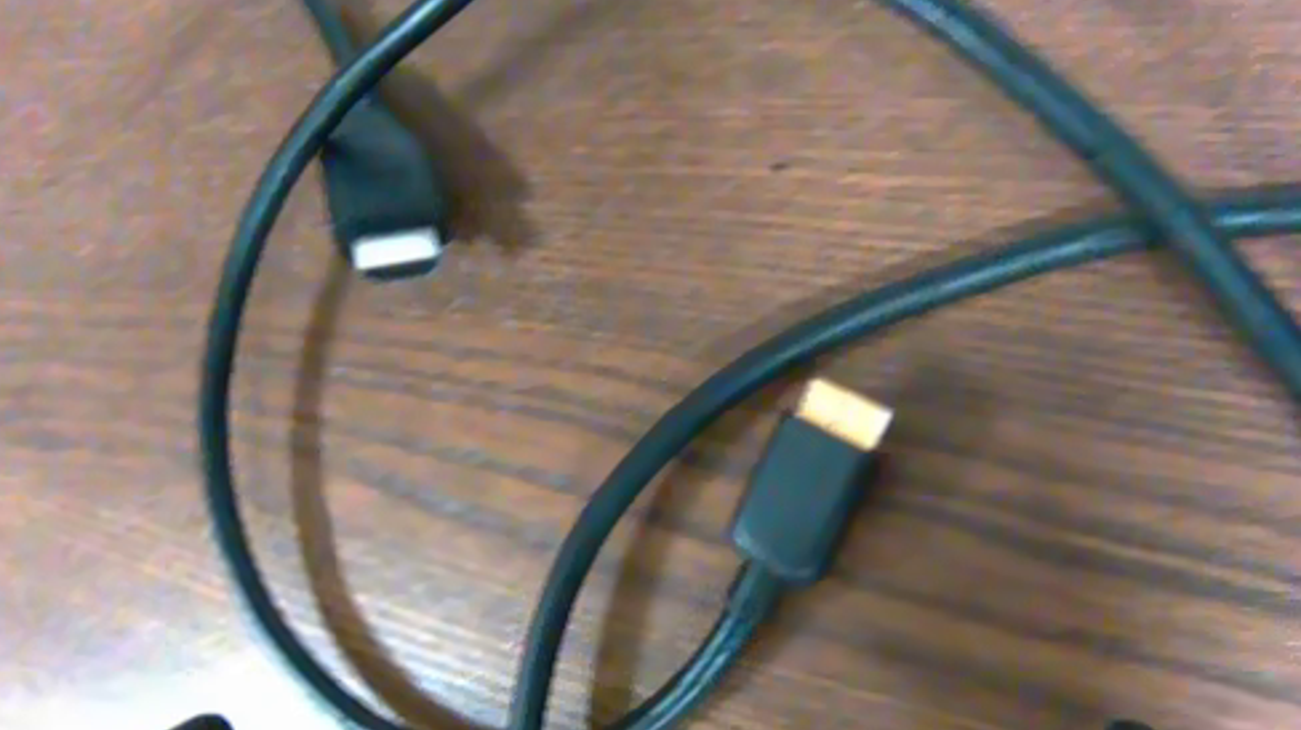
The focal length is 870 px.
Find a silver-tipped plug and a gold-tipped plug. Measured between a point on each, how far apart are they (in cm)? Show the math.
Silver-tipped plug: at (379, 209), depth: about 15.5 cm
Gold-tipped plug: at (817, 470), depth: about 12.2 cm
Gap across the image: about 8.6 cm
Depth gap = 15.5 - 12.2 = 3.3 cm
Straight-line distance = sqrt(gap across the image^2 + depth gap^2) = sqrt(8.6^2 + 3.3^2) = 9.2 cm
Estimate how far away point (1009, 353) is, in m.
0.126
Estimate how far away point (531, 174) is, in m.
0.164
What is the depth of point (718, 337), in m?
0.144
